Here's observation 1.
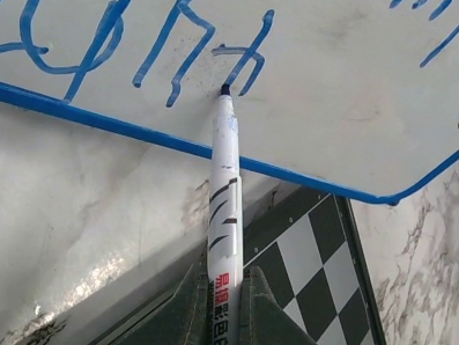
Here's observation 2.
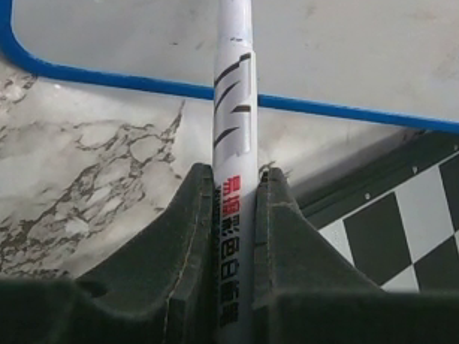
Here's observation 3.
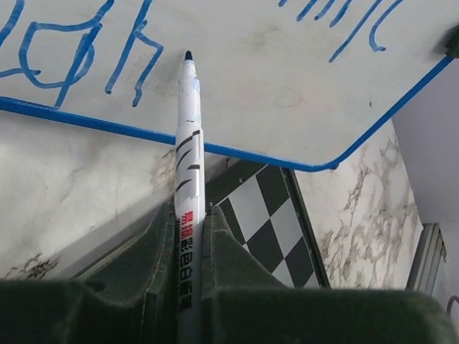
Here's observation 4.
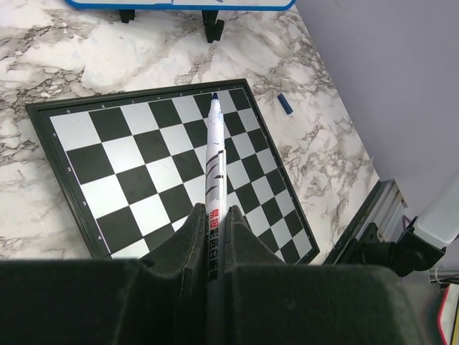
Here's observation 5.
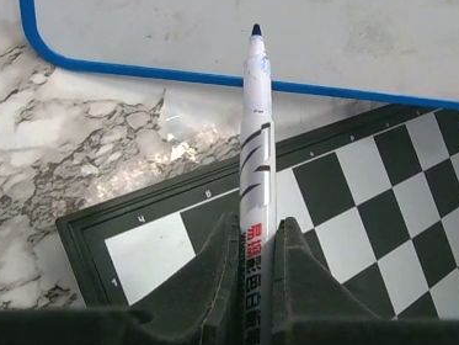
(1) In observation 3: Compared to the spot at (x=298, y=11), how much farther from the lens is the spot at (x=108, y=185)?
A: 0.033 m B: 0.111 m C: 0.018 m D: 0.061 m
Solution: D
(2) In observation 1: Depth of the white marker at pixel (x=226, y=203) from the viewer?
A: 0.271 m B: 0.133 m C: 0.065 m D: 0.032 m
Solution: B
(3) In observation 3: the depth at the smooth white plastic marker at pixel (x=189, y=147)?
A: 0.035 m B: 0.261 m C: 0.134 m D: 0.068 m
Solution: C
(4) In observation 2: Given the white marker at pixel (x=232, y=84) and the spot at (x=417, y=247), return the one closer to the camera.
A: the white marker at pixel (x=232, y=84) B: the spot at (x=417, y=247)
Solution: A
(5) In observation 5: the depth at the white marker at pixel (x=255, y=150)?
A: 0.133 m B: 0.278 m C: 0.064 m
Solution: A
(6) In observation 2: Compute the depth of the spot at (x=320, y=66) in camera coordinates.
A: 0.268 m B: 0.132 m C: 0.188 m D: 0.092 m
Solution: C
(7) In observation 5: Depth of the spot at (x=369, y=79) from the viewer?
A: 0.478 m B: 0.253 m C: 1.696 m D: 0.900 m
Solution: B
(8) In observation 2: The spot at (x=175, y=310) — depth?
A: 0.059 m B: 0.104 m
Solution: A
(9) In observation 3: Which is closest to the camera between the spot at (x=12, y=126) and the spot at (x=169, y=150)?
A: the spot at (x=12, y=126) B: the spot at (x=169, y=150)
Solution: A
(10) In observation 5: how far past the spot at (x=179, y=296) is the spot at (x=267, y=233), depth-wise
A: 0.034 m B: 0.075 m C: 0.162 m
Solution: A
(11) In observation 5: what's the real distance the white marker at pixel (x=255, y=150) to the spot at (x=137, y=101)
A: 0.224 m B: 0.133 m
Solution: B
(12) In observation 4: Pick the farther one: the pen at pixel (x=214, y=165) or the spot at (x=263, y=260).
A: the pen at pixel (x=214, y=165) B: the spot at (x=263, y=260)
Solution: A
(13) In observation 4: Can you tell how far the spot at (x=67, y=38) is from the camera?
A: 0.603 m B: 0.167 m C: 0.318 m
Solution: C
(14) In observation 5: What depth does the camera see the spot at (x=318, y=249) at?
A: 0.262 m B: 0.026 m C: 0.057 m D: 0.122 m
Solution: A
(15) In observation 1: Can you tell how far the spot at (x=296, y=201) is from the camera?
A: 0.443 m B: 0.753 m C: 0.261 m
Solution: C
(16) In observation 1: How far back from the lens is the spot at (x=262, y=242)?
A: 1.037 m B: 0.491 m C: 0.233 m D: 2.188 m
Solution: C
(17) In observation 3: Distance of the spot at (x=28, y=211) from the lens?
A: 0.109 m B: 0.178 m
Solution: B
